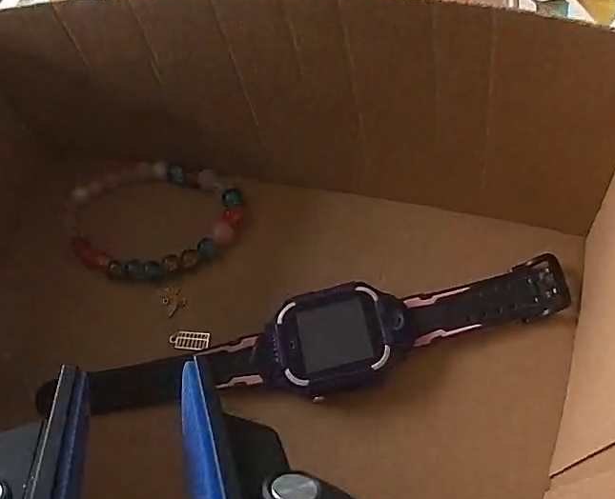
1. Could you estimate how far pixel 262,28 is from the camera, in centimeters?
Roughly 19.6 centimeters.
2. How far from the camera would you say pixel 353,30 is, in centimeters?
Somewhere near 18.6 centimeters.
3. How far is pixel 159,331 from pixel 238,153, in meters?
Estimated: 0.090 meters.
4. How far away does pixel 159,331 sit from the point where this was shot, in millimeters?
That's 261 millimeters.
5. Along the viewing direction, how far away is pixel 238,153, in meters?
Maybe 0.267 meters.
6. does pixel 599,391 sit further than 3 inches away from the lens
yep
